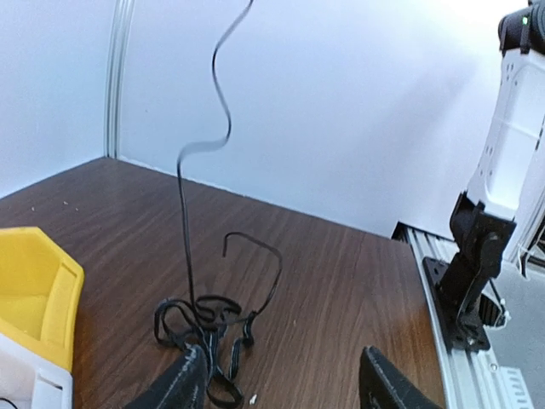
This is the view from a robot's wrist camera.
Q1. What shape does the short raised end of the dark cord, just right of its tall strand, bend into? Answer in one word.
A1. Hook

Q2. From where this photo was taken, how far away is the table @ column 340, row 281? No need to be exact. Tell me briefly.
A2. The camera is separated from the table @ column 340, row 281 by 14 in.

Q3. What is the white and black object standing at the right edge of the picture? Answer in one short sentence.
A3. It is a robot arm.

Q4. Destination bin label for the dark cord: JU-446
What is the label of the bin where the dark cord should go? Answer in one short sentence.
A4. The dark cord should go in the bin labelled JU-446.

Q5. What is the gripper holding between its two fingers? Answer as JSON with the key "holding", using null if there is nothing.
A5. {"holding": null}

